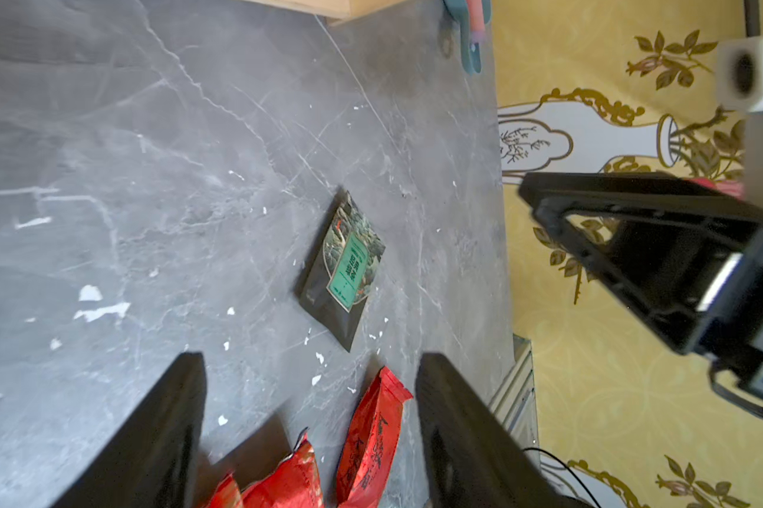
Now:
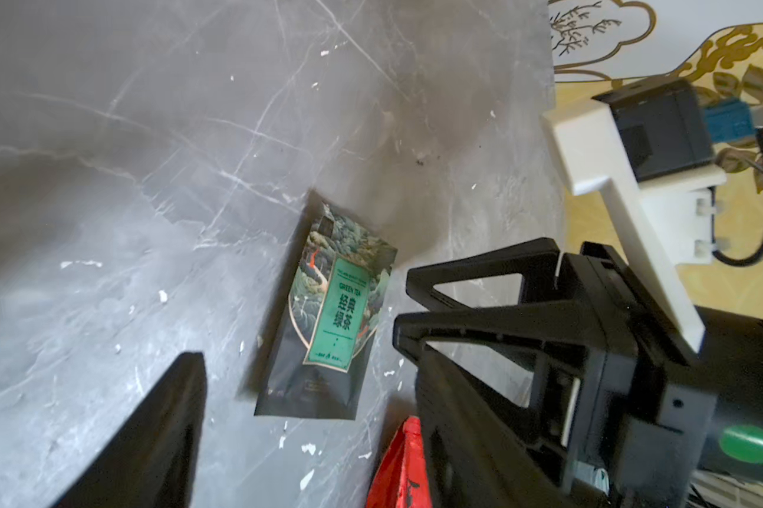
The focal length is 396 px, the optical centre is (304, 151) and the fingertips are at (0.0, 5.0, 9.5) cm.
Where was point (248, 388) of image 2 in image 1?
[294, 291]
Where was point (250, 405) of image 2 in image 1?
[294, 302]
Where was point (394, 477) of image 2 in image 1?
[371, 412]
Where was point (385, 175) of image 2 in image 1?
[381, 195]
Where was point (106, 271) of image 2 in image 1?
[244, 184]
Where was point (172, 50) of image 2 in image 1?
[288, 84]
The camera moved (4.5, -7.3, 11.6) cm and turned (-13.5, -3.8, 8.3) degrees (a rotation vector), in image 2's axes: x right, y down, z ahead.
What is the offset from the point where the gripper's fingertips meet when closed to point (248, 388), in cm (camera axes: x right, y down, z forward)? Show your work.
Match in image 1: (294, 291)
Lens distortion: small
Corrected for the turn = (294, 291) rotated by (13.5, 3.8, -8.3) degrees = (333, 191)
Shift in y = 191 − 388 = -197 px
Pixels from centre = 191 − 151 = 40 px
Depth = (focal length × move down − pixels from centre × move ahead) ÷ shift = (396 × (-7.3) − 40 × 11.6) ÷ (-197) = (-2890.8 − 464) ÷ (-197) = -3354.8 ÷ (-197) = 17.0 cm
Right of the camera ≈ -2.4 cm
Down from the camera ≈ 9.6 cm
From the fingertips = (right, down, depth) − fingertips = (-2.4, 9.6, 17.0) − (0.0, 5.0, 9.5) = (-2.4, 4.6, 7.5) cm
Is that point where the fingertips would close? no
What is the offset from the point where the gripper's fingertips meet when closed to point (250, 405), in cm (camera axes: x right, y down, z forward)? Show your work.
Match in image 1: (294, 302)
Lens distortion: small
Corrected for the turn = (294, 302) rotated by (13.5, 3.8, -8.3) degrees = (334, 201)
Shift in y = 201 − 405 = -204 px
Pixels from centre = 201 − 151 = 50 px
Depth = (focal length × move down − pixels from centre × move ahead) ÷ shift = (396 × (-7.3) − 50 × 11.6) ÷ (-204) = (-2890.8 − 580) ÷ (-204) = -3470.8 ÷ (-204) = 17.0 cm
Right of the camera ≈ -2.3 cm
Down from the camera ≈ 10.2 cm
From the fingertips = (right, down, depth) − fingertips = (-2.3, 10.2, 17.0) − (0.0, 5.0, 9.5) = (-2.3, 5.2, 7.5) cm
Is that point where the fingertips would close? no
